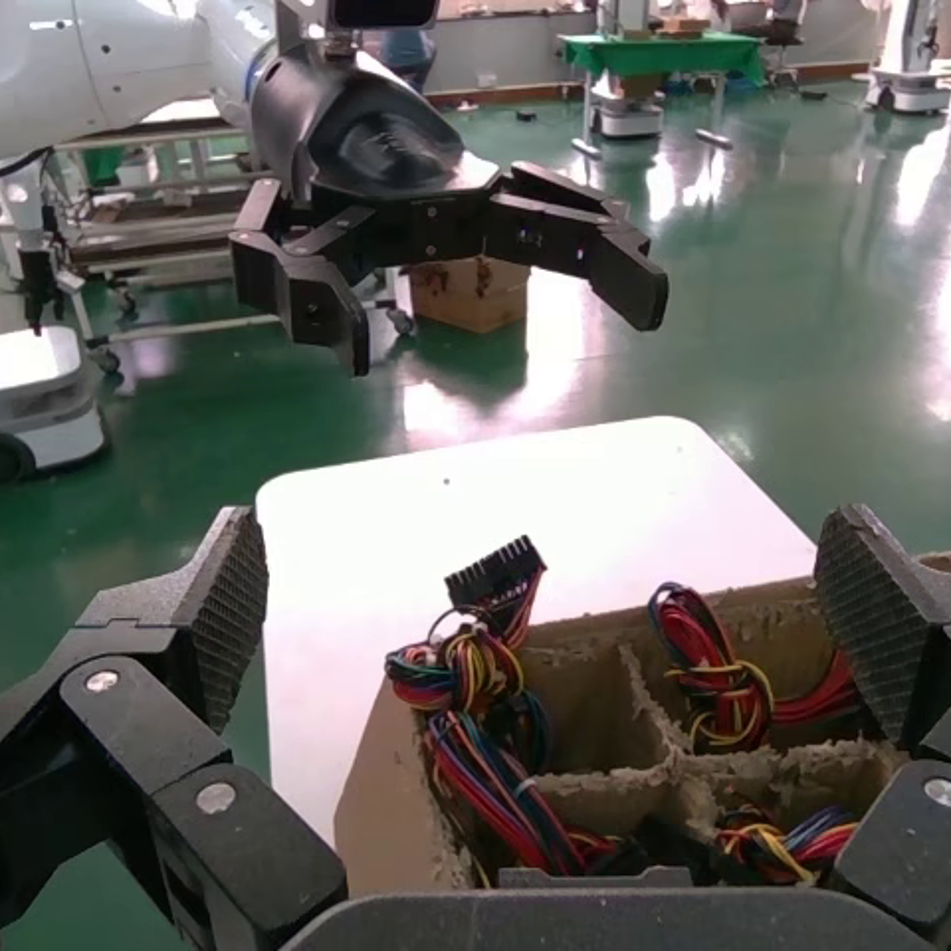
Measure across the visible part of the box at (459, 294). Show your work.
True size ~ 42.1 cm
Edges: (411, 294), (526, 294)
Size in the image = 526 - 411 = 115 px
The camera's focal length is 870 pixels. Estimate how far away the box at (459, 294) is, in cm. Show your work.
Distance = focal length * true size / size in the image = 870 * 42.1 / 115 = 318.5 cm
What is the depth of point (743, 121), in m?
6.06
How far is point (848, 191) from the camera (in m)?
4.56
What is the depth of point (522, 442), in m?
1.13
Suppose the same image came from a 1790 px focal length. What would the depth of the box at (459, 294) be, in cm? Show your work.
Distance = focal length * true size / size in the image = 1790 * 42.1 / 115 = 655.3 cm
